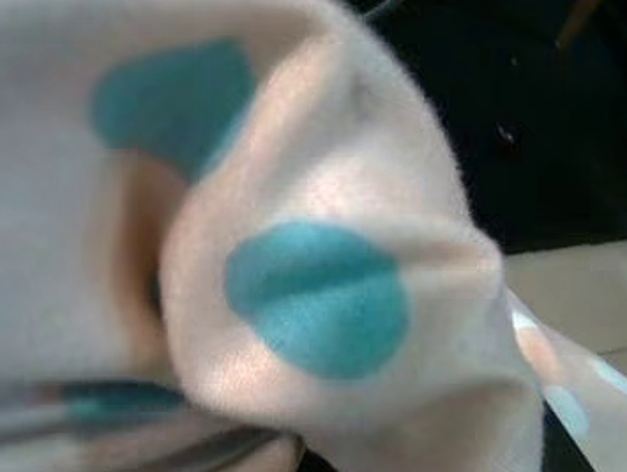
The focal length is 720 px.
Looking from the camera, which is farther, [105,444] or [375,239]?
[105,444]

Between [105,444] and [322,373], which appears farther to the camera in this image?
[105,444]

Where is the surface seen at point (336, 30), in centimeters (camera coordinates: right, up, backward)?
(0.2, 1.7, -6.1)

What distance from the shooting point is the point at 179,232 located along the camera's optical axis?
0.202 feet

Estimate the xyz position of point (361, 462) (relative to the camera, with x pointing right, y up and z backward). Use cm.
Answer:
(0.4, -2.0, -6.3)

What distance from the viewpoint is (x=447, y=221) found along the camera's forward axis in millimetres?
61

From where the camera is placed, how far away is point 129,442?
0.271 feet

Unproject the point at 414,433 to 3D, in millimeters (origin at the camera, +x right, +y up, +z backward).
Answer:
(8, -17, -60)

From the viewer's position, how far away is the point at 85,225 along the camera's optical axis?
6.3 centimetres

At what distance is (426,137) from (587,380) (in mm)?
73

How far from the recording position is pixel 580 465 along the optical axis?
73 mm

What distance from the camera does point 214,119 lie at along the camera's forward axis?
6.2 centimetres

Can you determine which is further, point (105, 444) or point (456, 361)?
point (105, 444)

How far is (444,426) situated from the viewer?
0.195ft

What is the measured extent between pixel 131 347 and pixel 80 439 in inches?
0.63

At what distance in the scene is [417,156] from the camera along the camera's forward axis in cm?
6.3

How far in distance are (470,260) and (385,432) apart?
0.053 feet

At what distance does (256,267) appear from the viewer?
5.8 centimetres

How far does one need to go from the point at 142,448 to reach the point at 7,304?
2.8cm

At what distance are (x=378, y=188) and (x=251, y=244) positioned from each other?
0.011 metres

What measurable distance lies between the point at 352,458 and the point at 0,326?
3.3 cm
